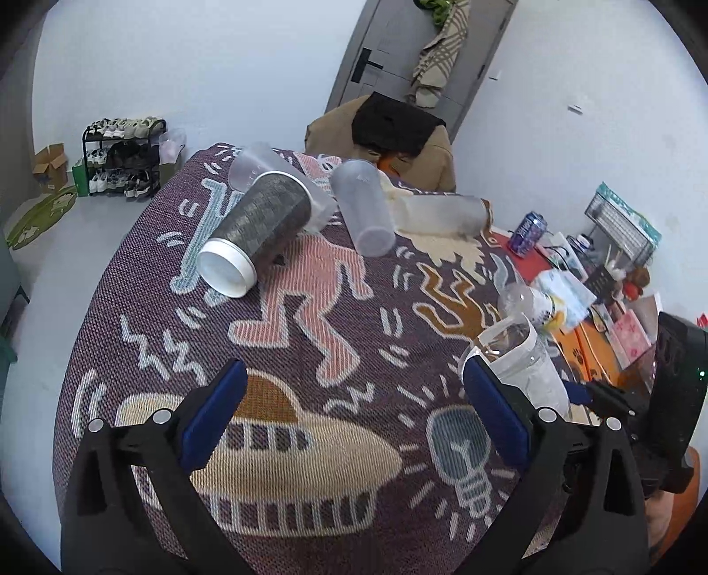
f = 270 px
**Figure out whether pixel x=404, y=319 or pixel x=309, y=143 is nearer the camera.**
pixel x=404, y=319

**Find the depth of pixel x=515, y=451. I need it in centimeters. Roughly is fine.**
6 centimetres

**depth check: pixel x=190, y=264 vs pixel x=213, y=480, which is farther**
pixel x=190, y=264

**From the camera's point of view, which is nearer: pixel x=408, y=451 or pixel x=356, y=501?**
pixel x=356, y=501

